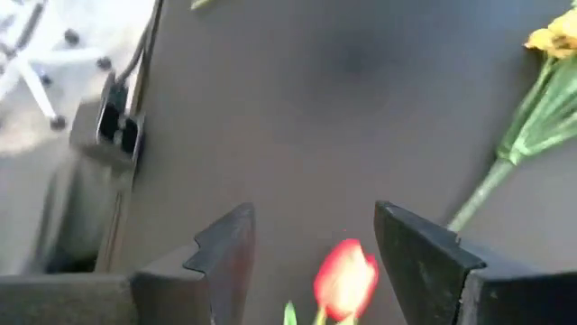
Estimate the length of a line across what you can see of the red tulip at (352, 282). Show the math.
Physical size ≈ 3.5 cm
Edge pixels: (322, 265), (371, 294)
Size in the image = sqrt((371 - 322)^2 + (294 - 265)^2) = 57 px
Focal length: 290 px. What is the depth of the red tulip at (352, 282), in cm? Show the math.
Depth = focal length * physical size / size in the image = 290 * 3.5 / 57 = 17.8 cm
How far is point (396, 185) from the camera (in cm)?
23.7
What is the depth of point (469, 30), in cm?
30.0
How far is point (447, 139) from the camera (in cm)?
25.0
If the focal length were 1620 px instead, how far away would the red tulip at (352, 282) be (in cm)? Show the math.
Depth = focal length * physical size / size in the image = 1620 * 3.5 / 57 = 99.5 cm
